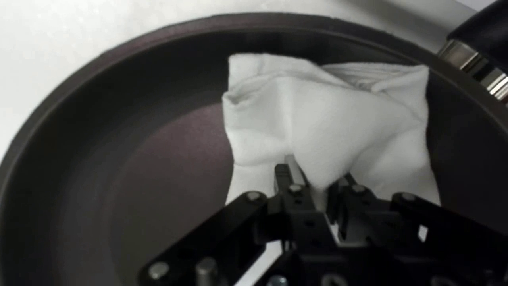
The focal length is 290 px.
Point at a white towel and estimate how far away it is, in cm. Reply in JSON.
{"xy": [337, 114], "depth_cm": 14.5}
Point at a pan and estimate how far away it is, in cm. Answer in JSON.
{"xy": [117, 166], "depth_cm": 19.6}
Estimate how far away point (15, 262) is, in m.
0.164
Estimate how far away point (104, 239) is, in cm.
20.8
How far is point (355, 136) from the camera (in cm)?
14.7
